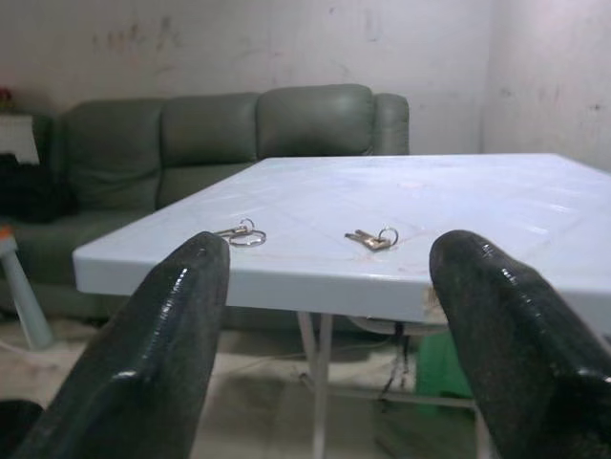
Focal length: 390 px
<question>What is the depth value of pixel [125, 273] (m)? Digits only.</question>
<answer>0.397</answer>
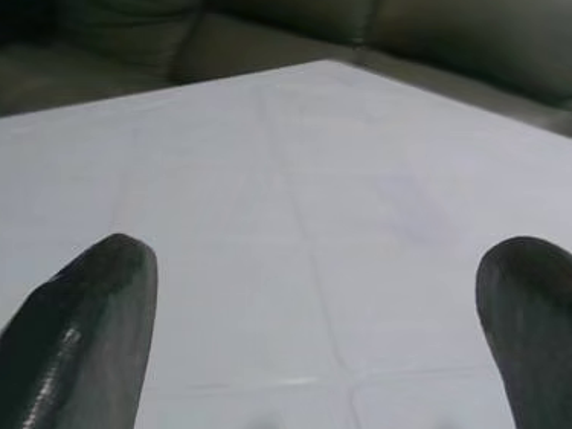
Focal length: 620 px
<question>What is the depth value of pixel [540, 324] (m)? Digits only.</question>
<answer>0.081</answer>
